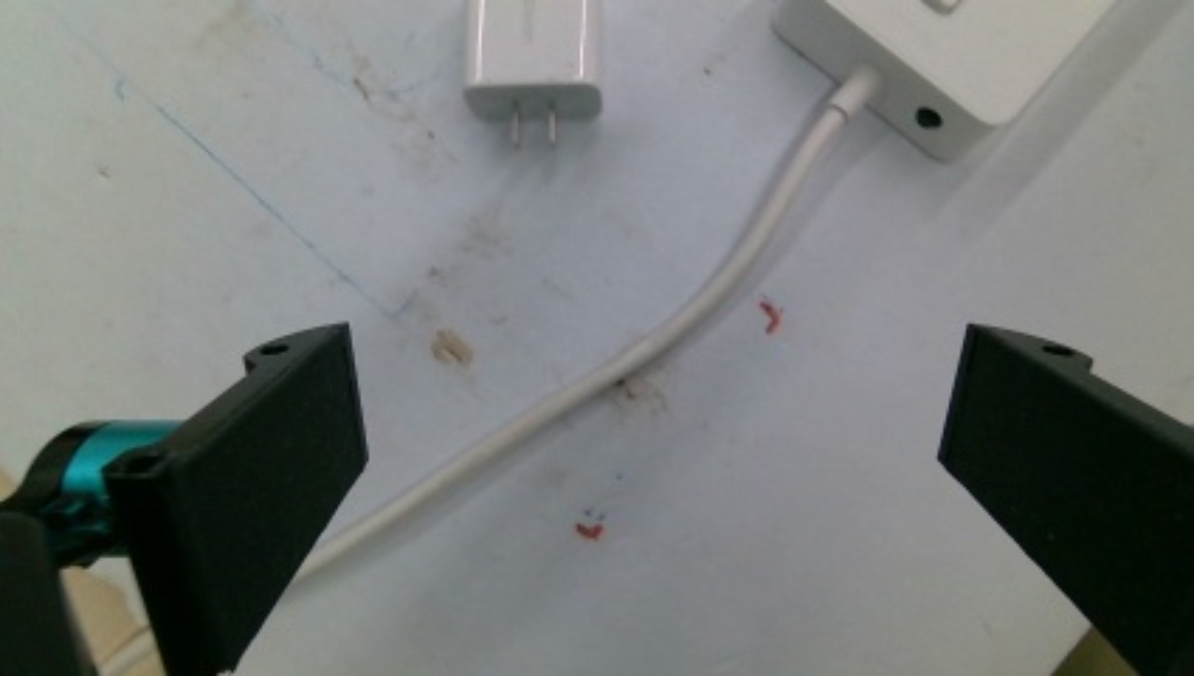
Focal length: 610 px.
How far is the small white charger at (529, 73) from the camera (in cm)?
19.9
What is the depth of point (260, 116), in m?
0.231
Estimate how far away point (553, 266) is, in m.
0.220
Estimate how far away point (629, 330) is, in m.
0.216
